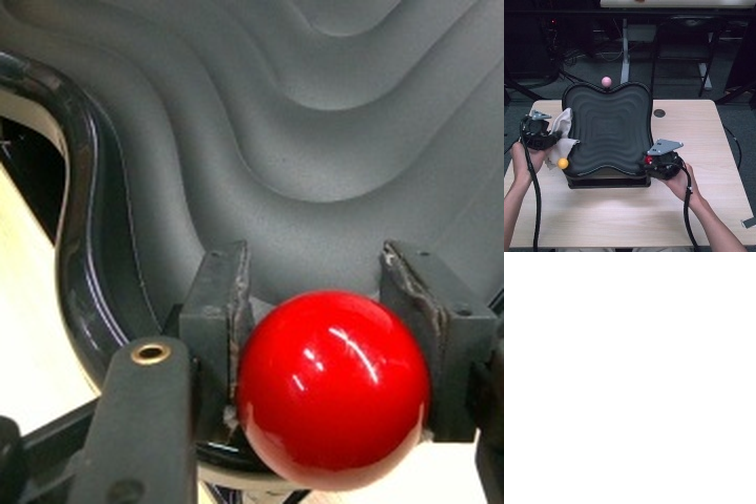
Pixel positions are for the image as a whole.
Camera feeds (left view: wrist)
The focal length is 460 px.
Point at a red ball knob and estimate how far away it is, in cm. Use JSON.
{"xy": [331, 389], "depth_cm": 7.2}
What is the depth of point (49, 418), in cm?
19.6
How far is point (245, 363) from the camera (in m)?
0.08
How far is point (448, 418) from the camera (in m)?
0.08
